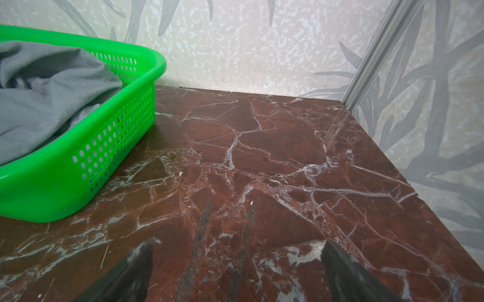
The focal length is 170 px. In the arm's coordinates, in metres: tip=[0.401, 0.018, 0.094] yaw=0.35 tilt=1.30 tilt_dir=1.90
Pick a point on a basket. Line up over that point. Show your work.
Basket: pixel (53, 180)
Spot straight below the gripper: (226, 287)
Gap right in the picture ~ -0.156 m
Gap up in the picture ~ 0.058 m
Picture right, in the arm's axes = (cos(yaw), sin(yaw)) = (cos(0.35), sin(0.35)) = (0.939, 0.343)
Picture up, in the arm's axes = (-sin(yaw), cos(yaw)) = (-0.343, 0.939)
Move = gap right * picture right + gap up * picture up = -0.156 * (0.939, 0.343) + 0.058 * (-0.343, 0.939) = (-0.166, 0.001) m
Goal = tip + move = (0.401, 0.018) + (-0.166, 0.001) = (0.235, 0.019) m
Length of the move = sqrt((-0.166)**2 + 0.001**2) = 0.166 m
Lined up to begin with (within 0.02 m)? 0.166 >= 0.02, so no
